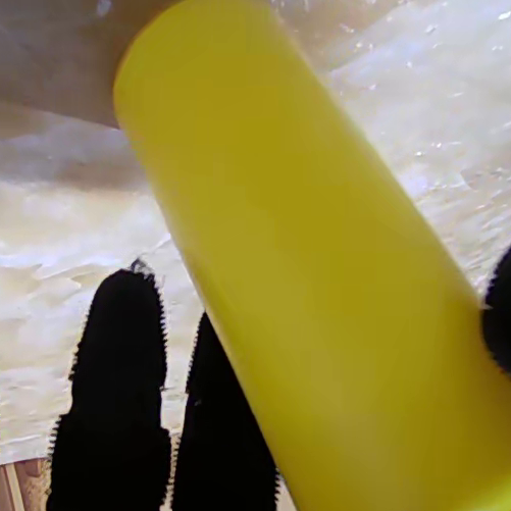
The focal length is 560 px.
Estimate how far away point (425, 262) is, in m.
0.086
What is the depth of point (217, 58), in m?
0.104
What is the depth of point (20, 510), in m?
0.419
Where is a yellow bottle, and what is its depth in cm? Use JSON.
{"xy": [420, 468], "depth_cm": 7.5}
